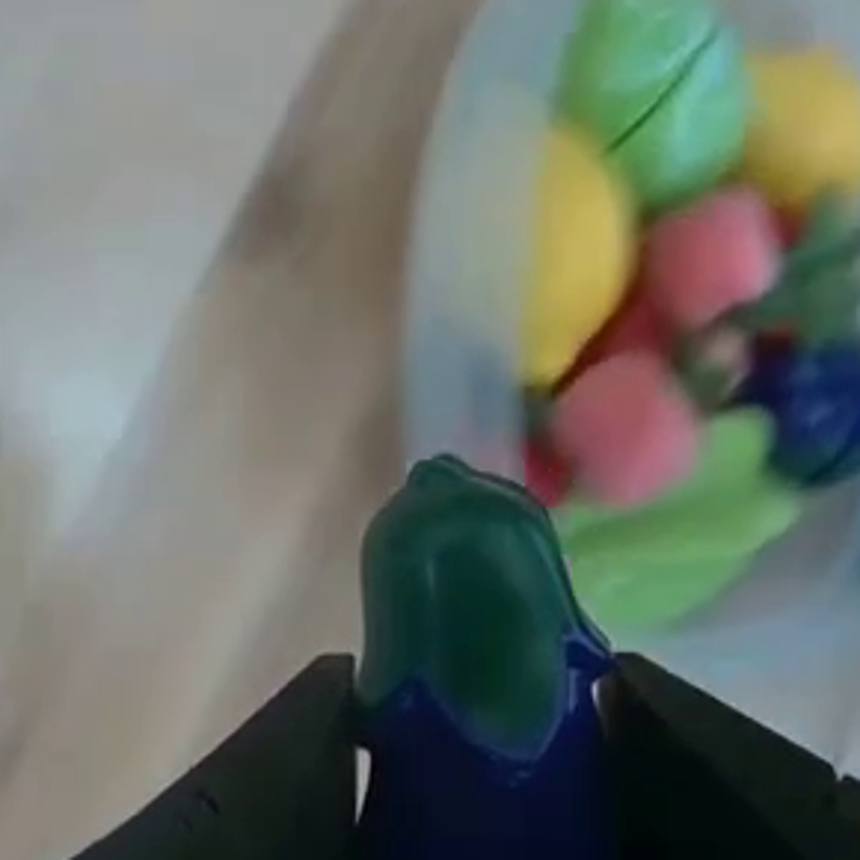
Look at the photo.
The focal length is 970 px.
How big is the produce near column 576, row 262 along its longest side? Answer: 43 mm.
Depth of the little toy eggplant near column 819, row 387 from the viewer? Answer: 219 mm.
